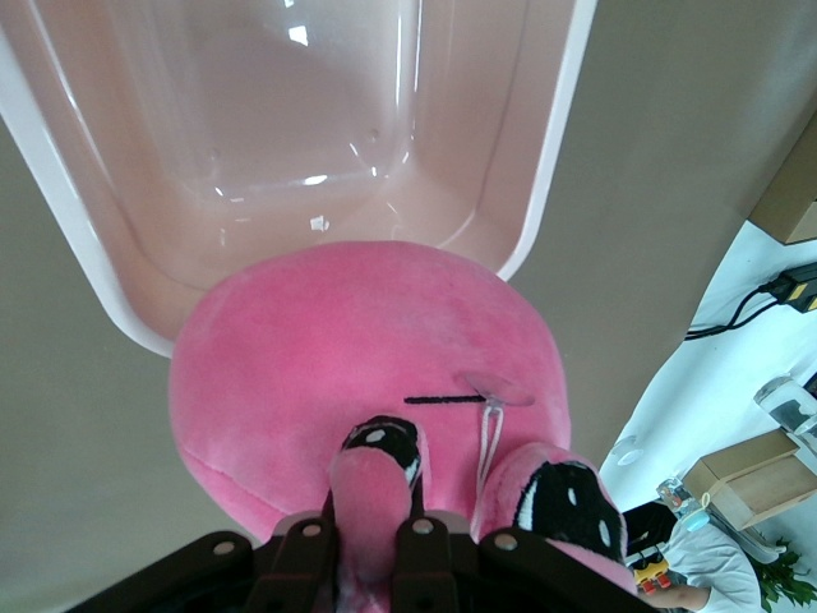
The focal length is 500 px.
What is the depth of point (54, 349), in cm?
39.4
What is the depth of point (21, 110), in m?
0.187
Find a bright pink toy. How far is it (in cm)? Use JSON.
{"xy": [369, 372], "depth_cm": 18.2}
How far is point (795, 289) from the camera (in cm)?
75.9
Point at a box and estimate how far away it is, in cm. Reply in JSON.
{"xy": [308, 139], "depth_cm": 35.6}
